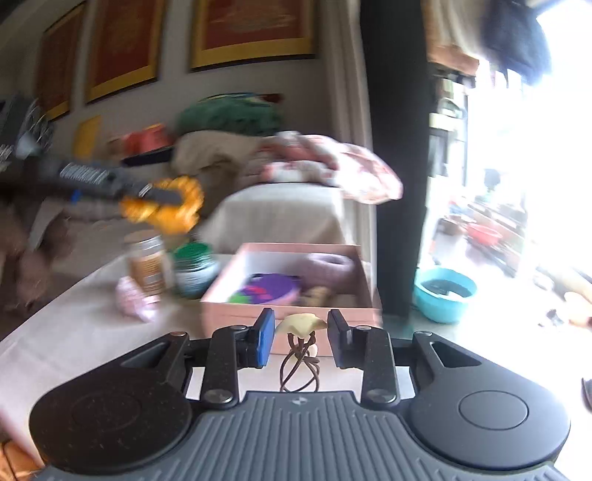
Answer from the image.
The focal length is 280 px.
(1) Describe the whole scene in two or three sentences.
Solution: A black gripper holds a dark hair tie with a pale ornament above a white surface, where an open pink box of small items sits beside two jars. Another robotic arm on the left holds something fluffy and yellow-orange. Behind them are piled fabrics, framed red and gold pictures on the wall, and a bright doorway on the right.
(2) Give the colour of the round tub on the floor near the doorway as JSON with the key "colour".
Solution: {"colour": "turquoise"}
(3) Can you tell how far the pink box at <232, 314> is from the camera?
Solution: 29.5 cm
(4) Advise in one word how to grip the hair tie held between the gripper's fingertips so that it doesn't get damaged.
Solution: Gently
